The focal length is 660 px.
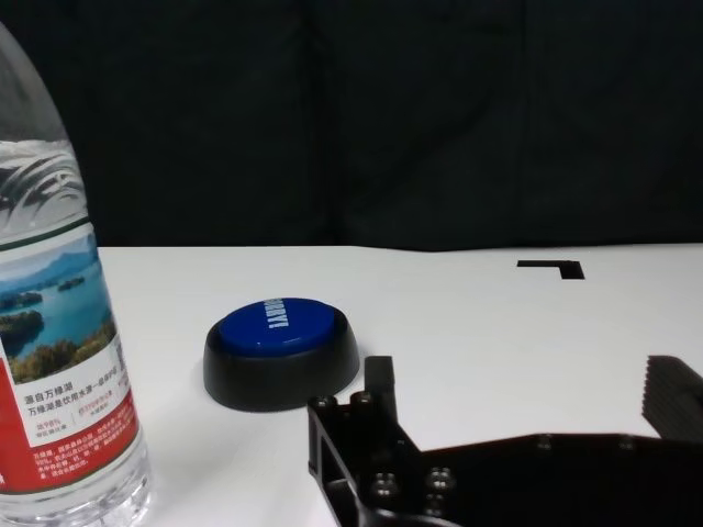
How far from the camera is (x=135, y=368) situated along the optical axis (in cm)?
40.5

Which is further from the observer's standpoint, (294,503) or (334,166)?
(334,166)

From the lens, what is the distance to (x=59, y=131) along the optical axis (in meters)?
0.224

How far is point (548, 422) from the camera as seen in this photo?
0.316 m

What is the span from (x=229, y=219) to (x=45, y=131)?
0.405 metres

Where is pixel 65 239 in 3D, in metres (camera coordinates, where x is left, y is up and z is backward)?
(0.097, 0.011, -0.220)

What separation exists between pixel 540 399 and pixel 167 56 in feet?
1.351

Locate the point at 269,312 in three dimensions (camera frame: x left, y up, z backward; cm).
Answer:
(5.1, -2.2, -36.9)

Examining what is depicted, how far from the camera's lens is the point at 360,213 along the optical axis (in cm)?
59.0

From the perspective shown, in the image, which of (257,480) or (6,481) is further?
(257,480)

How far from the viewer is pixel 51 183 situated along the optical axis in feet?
0.702

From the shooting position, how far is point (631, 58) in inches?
19.08

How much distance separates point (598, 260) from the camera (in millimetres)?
520

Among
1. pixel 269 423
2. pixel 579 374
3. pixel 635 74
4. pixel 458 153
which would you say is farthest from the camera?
pixel 458 153

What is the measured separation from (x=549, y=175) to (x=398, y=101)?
134 millimetres

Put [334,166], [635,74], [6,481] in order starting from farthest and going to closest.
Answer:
[334,166] > [635,74] > [6,481]

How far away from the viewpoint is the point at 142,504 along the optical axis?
270 mm

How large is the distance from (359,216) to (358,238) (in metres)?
0.021

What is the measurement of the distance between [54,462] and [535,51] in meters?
0.420

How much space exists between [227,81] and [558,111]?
10.64 inches

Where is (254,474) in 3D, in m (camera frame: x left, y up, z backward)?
(0.047, -0.090, -0.295)

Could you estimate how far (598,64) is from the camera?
49.0cm
